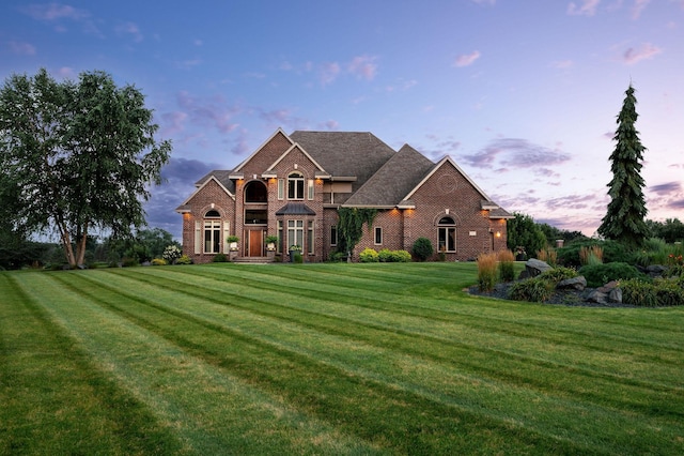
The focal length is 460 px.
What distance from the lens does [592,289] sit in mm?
12984

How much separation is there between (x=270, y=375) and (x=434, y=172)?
26492mm

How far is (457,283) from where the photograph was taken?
53.3ft

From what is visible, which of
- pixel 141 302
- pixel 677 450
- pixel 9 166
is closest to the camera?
pixel 677 450

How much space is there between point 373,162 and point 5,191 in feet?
80.6

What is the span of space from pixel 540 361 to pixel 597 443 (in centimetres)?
269

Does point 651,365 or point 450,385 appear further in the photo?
point 651,365

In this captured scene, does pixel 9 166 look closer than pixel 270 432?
No

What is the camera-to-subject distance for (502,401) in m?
4.95

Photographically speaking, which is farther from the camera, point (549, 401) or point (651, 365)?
point (651, 365)

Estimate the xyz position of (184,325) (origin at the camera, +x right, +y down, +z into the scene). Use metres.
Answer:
(-3.18, 1.97, 9.31)

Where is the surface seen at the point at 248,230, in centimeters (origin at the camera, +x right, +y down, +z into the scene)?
(-679, 19, 3353)

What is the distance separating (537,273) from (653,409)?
396 inches

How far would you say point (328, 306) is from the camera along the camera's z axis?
37.7 ft

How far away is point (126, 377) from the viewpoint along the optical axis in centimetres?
593

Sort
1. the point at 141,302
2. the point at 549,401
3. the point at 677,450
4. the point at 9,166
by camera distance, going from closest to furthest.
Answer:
the point at 677,450 → the point at 549,401 → the point at 141,302 → the point at 9,166

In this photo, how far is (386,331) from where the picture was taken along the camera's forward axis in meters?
8.56

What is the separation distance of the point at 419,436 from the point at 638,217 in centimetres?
2204

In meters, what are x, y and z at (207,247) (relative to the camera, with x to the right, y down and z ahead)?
(-9.56, 1.41, 32.94)

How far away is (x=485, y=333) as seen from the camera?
332 inches

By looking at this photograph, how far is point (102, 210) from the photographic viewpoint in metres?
32.4

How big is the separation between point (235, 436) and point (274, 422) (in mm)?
417

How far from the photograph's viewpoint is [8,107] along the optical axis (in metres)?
30.6
